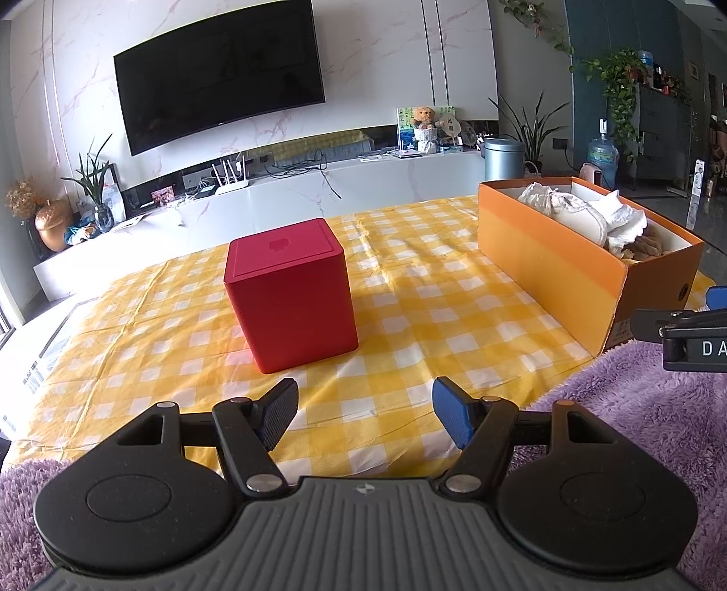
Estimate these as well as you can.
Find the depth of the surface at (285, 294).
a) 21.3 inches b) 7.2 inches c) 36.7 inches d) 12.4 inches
d) 12.4 inches

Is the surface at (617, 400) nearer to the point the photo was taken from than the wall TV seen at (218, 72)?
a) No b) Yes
b) Yes

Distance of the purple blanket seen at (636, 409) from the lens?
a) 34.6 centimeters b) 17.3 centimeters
b) 17.3 centimeters

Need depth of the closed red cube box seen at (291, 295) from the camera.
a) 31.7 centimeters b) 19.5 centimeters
a) 31.7 centimeters

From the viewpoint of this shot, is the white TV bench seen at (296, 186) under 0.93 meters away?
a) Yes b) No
b) No

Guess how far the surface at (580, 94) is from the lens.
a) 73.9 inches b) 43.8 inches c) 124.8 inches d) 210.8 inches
a) 73.9 inches

